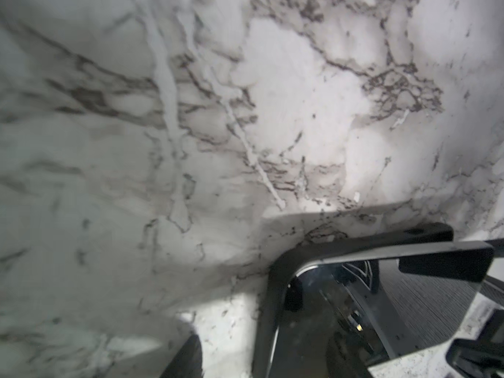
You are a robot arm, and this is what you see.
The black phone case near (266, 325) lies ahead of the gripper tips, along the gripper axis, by 1.1cm.
